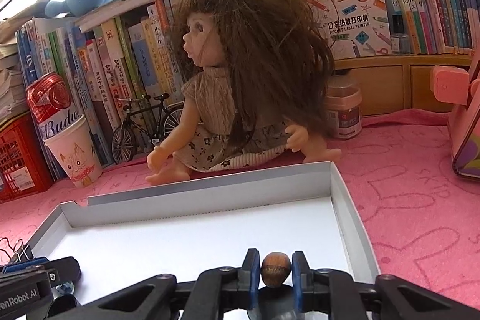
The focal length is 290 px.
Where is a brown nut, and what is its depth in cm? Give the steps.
Pixel: (277, 264)
Edge pixels: (275, 252), (275, 287)
Size in pixels = 287 − 252 = 35 px
Actual size ≈ 1.6 cm
Depth = focal length × actual size ÷ size in pixels = 290 × 1.6 ÷ 35 = 13.3 cm
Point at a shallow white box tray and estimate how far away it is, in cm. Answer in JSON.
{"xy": [185, 229], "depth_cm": 23.8}
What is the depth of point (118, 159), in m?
0.416
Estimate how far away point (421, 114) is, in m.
0.352
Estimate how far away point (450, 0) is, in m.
0.316
